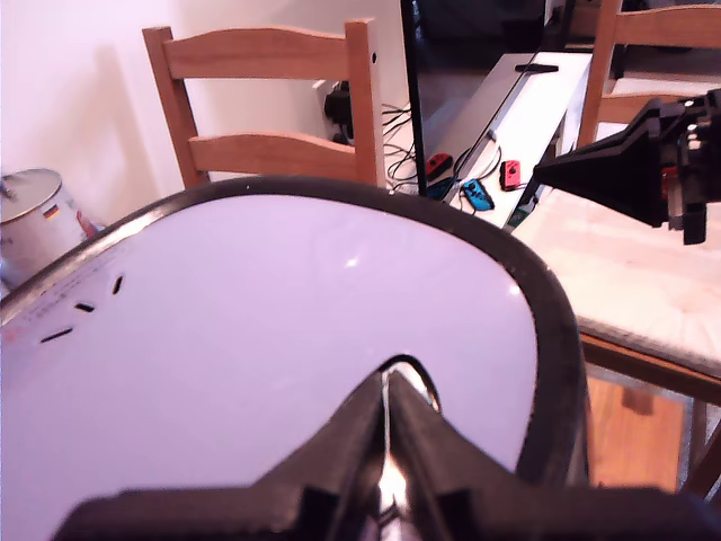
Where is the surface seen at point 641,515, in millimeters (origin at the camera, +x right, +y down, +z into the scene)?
(29, 25, 53)

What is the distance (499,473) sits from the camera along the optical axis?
81 millimetres

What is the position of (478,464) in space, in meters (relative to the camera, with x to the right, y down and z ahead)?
(0.019, 0.032, 0.085)

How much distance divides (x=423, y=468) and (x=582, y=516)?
0.115ft

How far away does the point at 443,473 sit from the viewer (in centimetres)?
8.2

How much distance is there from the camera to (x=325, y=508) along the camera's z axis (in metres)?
0.067

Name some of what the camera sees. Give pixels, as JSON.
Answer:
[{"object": "tin", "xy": [39, 220]}, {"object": "wooden chair", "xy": [269, 107]}]

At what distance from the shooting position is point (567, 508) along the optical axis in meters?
0.054

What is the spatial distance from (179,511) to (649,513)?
5.0cm

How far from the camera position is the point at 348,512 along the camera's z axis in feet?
0.264

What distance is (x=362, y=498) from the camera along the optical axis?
93 mm

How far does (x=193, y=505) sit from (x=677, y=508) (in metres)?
0.052

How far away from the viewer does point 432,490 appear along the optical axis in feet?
0.257

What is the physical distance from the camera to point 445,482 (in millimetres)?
79
